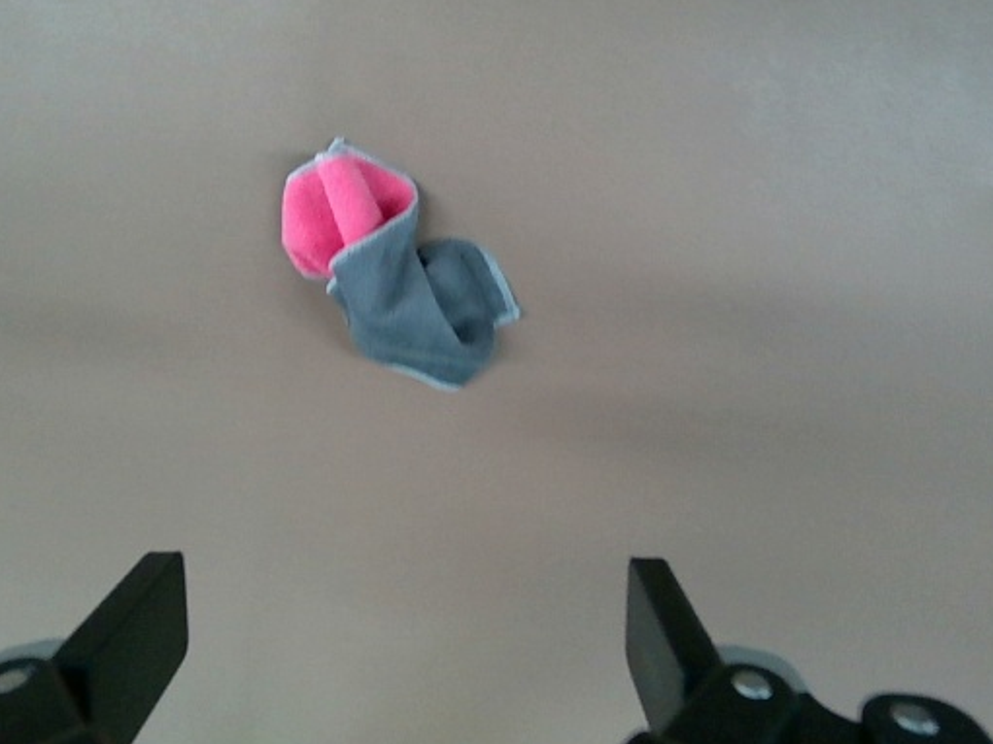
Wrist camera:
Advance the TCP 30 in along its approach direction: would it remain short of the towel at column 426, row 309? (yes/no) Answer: No.
